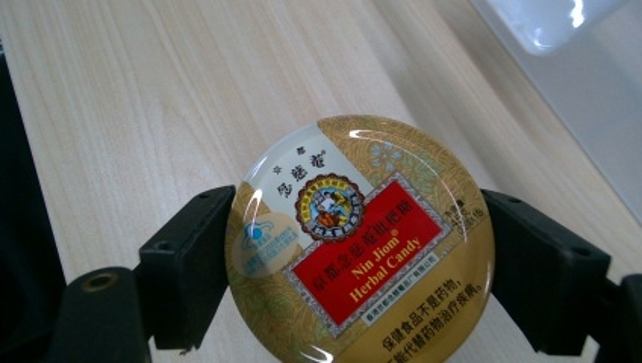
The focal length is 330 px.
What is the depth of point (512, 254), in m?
0.075
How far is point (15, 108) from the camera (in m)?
0.187
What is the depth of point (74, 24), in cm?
18.3
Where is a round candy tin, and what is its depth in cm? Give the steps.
Position in the image: (359, 250)
Edge pixels: (227, 238), (492, 238)
Apparent span = 492 - 227 = 265 px
Physical span ~ 6.0 cm
Distance = focal length * physical span / apparent span = 330 * 6.0 / 265 = 7.5 cm
